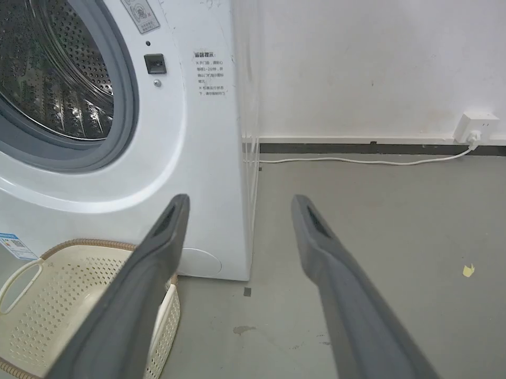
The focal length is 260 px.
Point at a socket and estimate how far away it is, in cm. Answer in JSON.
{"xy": [480, 121], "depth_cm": 76.0}
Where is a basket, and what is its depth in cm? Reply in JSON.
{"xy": [31, 329], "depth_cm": 47.5}
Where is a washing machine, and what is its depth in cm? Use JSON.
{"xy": [38, 146], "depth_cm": 45.2}
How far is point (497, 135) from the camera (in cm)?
81.1
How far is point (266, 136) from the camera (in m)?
0.922
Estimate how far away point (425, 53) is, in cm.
69.3
